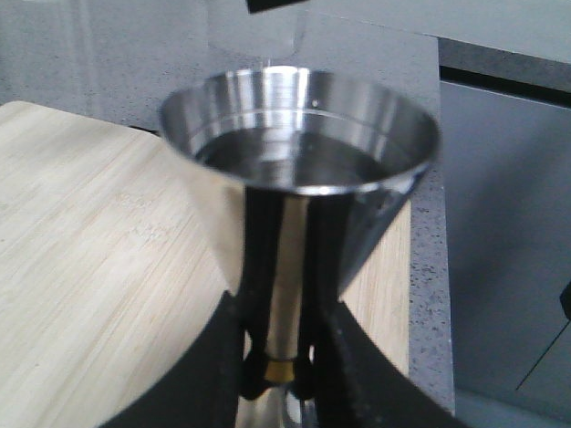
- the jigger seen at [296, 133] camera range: 108 millimetres
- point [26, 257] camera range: 204 millimetres
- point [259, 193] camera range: 64 millimetres
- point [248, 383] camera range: 75 millimetres
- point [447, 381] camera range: 205 millimetres
